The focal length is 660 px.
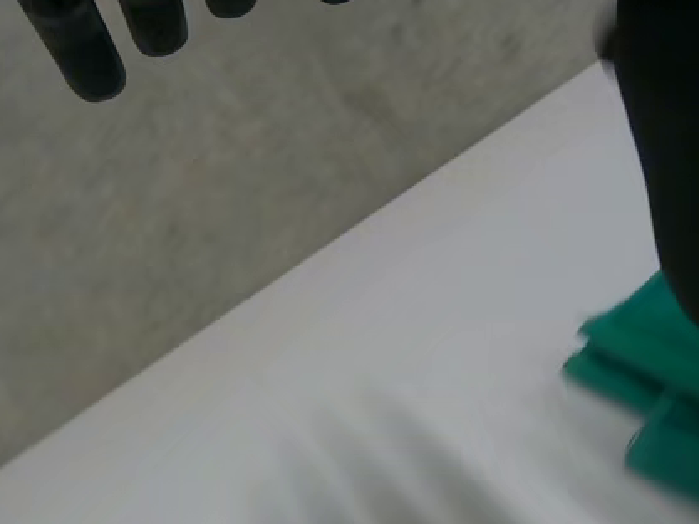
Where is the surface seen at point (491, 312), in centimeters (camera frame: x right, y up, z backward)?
(8.3, -2.9, -38.3)

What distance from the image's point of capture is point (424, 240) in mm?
543

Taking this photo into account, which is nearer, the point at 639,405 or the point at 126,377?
the point at 639,405

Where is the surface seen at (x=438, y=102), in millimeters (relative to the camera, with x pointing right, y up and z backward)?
(97, 174, -712)

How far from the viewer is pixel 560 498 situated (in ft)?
0.794

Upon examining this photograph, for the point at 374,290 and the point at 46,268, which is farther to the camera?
the point at 46,268

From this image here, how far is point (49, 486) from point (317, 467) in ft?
0.965

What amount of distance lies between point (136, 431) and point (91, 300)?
16.1 centimetres

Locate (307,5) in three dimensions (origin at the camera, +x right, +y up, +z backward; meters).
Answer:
(-0.042, 0.256, -0.648)

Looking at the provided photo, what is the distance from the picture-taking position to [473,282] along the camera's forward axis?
42.8 cm

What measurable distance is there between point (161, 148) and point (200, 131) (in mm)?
40

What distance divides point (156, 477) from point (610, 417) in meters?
0.295

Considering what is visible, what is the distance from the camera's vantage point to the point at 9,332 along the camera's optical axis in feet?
1.994

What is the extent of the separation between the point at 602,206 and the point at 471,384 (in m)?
0.166

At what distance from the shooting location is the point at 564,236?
41.5 centimetres

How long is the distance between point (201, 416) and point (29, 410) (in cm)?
24.5

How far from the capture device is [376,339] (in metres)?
0.434

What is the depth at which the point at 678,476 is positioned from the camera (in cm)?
22.2

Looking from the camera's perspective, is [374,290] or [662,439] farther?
[374,290]

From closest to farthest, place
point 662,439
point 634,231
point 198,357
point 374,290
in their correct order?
point 662,439, point 634,231, point 374,290, point 198,357

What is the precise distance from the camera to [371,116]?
690mm

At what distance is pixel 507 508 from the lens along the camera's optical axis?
0.823 ft

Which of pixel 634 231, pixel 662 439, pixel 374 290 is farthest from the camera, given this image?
pixel 374 290
